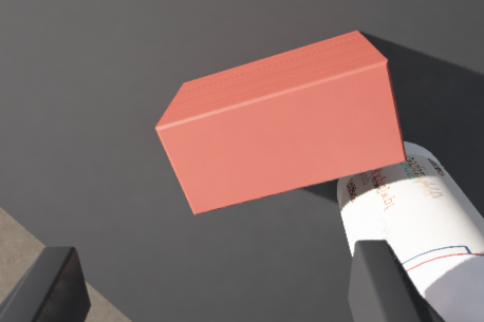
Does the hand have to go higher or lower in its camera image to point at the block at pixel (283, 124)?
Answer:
up
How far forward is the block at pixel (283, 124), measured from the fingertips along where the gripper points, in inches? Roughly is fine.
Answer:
2 inches
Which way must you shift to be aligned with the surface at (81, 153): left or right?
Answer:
left
